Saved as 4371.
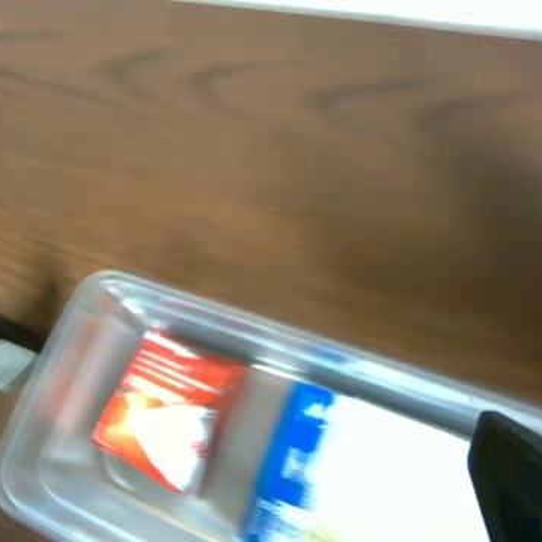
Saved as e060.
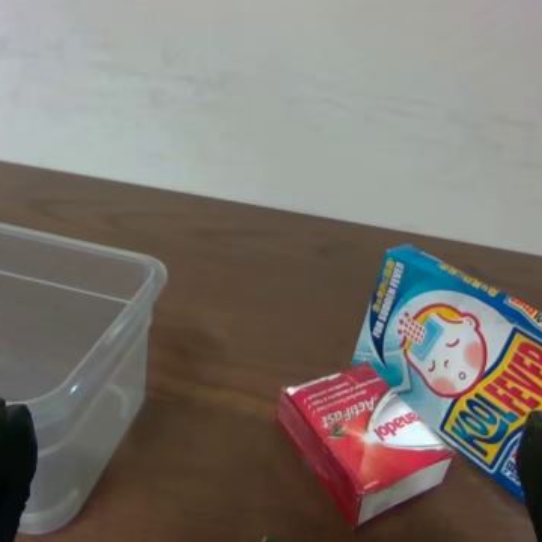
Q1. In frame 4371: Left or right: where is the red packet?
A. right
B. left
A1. B. left

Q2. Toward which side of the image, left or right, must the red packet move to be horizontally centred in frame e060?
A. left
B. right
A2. A. left

